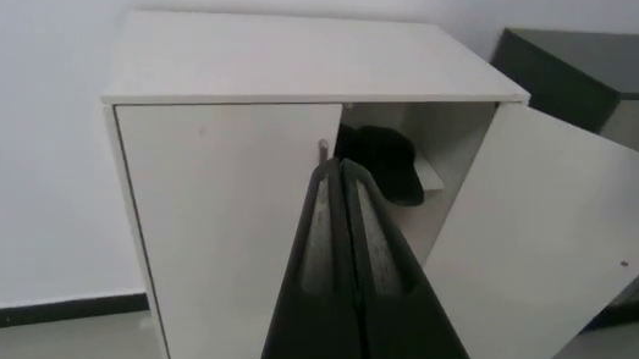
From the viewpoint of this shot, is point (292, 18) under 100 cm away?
Yes
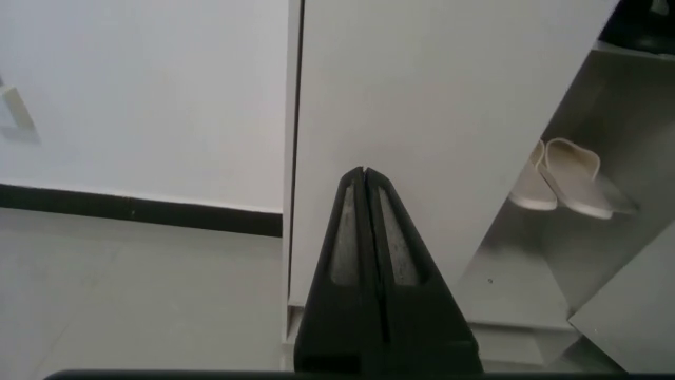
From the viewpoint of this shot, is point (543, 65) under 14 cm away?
No
